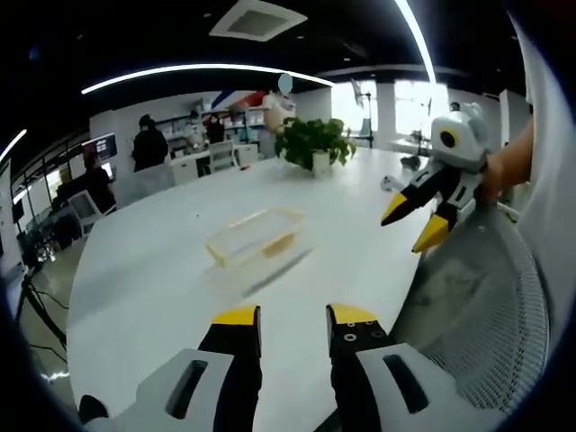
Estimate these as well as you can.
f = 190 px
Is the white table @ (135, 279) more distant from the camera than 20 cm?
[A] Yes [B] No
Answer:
[A] Yes
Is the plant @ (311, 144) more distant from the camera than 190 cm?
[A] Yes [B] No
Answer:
[B] No
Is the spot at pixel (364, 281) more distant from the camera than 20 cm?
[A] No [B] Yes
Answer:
[B] Yes
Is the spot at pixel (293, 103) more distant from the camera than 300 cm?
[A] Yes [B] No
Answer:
[B] No
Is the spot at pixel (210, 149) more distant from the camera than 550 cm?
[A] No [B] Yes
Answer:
[A] No
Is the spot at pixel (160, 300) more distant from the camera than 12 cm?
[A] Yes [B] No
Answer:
[A] Yes
